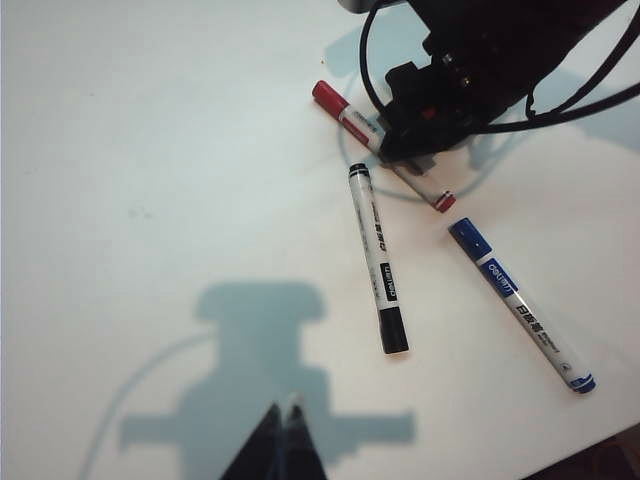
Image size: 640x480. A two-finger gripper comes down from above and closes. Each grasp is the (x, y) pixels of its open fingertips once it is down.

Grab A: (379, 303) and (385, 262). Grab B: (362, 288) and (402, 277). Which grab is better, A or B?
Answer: B

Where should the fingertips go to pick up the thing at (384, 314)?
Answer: [[356, 267], [400, 253]]

